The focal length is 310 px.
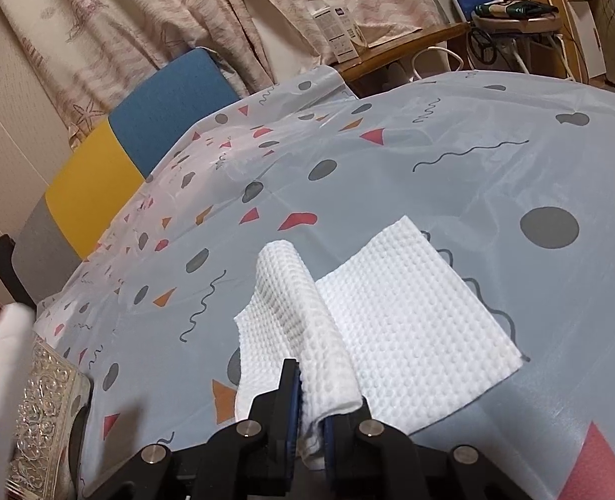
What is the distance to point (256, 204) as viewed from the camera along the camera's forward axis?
32.2cm

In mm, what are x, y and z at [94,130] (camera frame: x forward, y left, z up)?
(824, 729, 438)

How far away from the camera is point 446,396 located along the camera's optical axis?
87 millimetres

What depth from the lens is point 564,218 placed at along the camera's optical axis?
0.365ft

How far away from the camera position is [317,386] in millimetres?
93

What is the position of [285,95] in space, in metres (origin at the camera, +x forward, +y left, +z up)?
(0.653, 0.050, 0.360)

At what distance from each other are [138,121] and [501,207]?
1.01 metres

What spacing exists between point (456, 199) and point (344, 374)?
0.12 meters

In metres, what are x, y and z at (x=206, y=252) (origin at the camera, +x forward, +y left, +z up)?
(0.304, 0.103, -0.001)

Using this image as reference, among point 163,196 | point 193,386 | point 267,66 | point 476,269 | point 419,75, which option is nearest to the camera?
point 476,269

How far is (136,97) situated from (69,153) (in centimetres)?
45.0

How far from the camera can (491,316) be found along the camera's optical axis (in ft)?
0.33

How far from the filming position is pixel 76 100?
32.95 inches

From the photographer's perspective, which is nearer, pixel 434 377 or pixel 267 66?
pixel 434 377

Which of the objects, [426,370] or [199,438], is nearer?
[426,370]

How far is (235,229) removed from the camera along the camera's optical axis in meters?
0.31

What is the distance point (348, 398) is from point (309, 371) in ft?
0.06

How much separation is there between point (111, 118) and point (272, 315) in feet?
3.42

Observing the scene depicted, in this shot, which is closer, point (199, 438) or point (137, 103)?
point (199, 438)

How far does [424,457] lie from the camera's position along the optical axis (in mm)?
62

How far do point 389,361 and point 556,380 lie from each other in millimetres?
64

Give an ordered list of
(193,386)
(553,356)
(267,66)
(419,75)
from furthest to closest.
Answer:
(267,66), (419,75), (193,386), (553,356)

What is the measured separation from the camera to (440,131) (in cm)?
23.8
